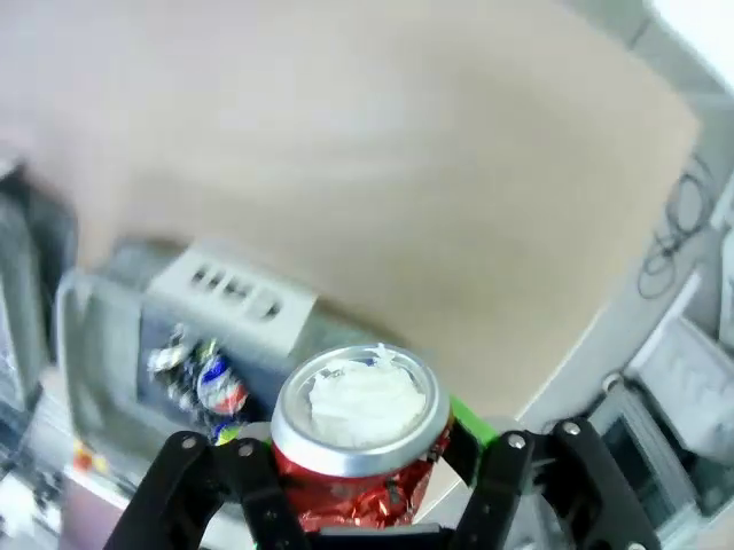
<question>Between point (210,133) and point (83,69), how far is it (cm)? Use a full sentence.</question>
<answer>In the real scene, point (83,69) and point (210,133) are separated by 14.8 cm, point to point.</answer>
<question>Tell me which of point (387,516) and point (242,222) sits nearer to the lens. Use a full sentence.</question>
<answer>Comparing how far point (387,516) and point (242,222) are from the camera, the nearer is point (387,516).</answer>
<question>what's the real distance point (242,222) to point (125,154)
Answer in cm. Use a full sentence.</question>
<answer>Point (242,222) and point (125,154) sit about 12.2 cm from each other.</answer>
